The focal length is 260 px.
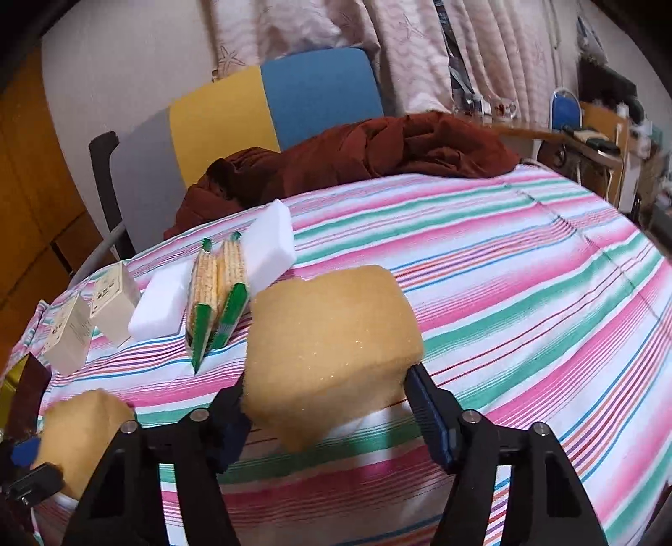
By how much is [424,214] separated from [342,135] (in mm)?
230

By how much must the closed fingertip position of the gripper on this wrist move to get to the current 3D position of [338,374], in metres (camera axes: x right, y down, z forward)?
(0.000, -0.007, -0.038)

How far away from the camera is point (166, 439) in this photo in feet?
0.203

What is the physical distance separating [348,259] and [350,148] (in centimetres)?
23.6

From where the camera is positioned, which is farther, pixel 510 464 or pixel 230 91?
pixel 230 91

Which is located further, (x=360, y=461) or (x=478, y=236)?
(x=478, y=236)

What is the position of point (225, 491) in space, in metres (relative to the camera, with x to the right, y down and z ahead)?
(-0.060, 0.108, 0.102)

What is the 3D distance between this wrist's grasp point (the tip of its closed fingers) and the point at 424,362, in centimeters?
5.4

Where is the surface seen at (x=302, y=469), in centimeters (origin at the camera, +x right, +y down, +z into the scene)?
(-1.6, 8.9, 11.0)

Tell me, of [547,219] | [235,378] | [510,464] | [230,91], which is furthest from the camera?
[230,91]

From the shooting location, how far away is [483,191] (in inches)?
11.15

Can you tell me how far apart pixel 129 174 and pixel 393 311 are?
1.161 m

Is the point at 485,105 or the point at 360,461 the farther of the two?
the point at 485,105

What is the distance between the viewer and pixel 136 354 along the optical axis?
192 mm

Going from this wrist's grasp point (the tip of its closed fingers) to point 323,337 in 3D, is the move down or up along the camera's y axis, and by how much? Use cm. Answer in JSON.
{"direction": "up", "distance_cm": 2.0}

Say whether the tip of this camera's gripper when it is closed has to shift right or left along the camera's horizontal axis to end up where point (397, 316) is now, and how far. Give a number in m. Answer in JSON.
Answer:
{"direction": "right", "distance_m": 0.026}

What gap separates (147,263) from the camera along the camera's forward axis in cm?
32.8

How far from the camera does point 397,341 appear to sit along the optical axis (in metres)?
0.101

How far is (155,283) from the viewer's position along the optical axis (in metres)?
0.236

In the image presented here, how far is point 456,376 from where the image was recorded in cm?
13.1

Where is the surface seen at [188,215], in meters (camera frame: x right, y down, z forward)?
(-0.387, -0.211, 0.586)

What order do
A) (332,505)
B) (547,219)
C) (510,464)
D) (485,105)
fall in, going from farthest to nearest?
(485,105) → (547,219) → (332,505) → (510,464)

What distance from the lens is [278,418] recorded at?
0.089 meters

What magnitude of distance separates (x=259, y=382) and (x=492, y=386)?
0.122 meters

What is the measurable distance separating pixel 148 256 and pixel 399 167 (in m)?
0.435

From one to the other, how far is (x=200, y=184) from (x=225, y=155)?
0.872ft

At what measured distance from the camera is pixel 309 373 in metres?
0.091
